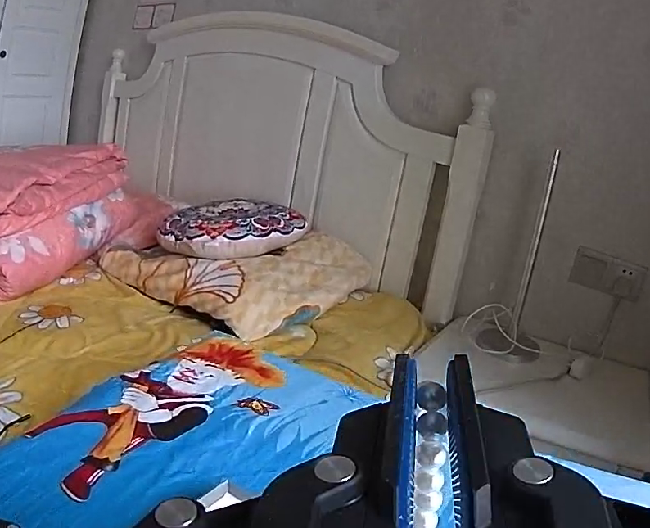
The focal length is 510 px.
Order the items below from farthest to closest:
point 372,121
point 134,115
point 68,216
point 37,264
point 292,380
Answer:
point 134,115 > point 372,121 > point 68,216 > point 37,264 > point 292,380

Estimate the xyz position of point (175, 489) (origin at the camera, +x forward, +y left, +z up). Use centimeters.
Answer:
(39.8, 13.8, -19.4)

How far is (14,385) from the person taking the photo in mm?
702

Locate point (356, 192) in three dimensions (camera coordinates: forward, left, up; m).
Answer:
(1.302, -0.080, 0.184)

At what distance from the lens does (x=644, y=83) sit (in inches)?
35.28

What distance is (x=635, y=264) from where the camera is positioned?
981 mm

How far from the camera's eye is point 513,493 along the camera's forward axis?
0.074 metres

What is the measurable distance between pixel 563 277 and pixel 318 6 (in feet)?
3.263

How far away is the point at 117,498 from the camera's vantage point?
0.373 m

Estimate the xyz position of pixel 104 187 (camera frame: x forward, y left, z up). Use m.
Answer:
(1.254, 0.598, 0.196)

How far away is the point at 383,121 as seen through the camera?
4.022 feet

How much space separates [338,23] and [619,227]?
0.911 meters

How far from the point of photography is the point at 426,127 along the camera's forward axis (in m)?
1.200

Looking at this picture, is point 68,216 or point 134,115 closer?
point 68,216

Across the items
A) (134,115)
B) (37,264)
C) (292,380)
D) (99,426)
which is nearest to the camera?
(99,426)

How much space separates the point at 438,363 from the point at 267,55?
3.236ft

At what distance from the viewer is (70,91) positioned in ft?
6.804

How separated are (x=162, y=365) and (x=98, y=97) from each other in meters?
1.811

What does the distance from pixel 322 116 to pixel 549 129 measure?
592 mm

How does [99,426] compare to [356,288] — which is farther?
[356,288]

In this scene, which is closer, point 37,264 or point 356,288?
point 37,264

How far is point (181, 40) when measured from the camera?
1.574 m

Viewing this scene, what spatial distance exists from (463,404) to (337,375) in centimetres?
85.8
